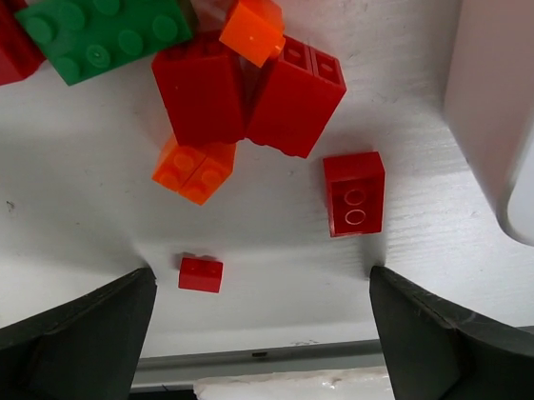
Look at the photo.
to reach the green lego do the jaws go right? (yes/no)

No

